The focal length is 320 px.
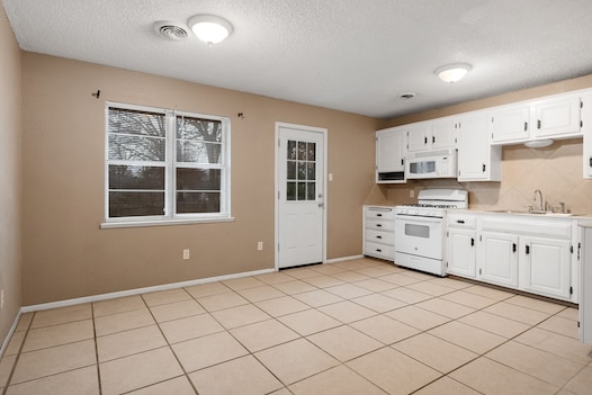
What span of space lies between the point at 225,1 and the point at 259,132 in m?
2.34

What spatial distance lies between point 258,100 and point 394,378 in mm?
3798

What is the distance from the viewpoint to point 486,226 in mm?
4078

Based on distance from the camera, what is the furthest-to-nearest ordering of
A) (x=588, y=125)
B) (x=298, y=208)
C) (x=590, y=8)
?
(x=298, y=208) > (x=588, y=125) > (x=590, y=8)

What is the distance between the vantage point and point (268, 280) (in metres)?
4.33

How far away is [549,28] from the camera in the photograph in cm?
271

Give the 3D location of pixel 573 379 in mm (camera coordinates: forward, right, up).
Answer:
(2094, 1776, -1165)

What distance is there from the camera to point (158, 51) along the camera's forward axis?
320 cm

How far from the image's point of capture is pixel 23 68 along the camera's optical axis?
3143mm

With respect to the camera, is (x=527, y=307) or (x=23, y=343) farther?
(x=527, y=307)

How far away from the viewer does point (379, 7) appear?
7.93 ft

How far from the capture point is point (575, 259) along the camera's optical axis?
334 centimetres

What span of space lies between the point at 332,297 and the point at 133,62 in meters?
3.38

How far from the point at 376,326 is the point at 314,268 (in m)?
2.22

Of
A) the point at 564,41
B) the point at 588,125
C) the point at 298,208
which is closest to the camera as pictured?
the point at 564,41

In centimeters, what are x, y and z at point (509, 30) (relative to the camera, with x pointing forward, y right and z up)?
(274, 182, 143)

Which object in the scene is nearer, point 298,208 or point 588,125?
point 588,125

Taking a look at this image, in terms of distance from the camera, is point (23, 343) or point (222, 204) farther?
point (222, 204)

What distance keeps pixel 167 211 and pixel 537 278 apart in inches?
171

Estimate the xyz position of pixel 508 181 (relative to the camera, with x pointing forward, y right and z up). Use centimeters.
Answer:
(442, 290, 22)

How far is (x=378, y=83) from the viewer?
13.5ft

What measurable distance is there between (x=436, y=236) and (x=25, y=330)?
466 cm

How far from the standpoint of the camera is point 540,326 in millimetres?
2904
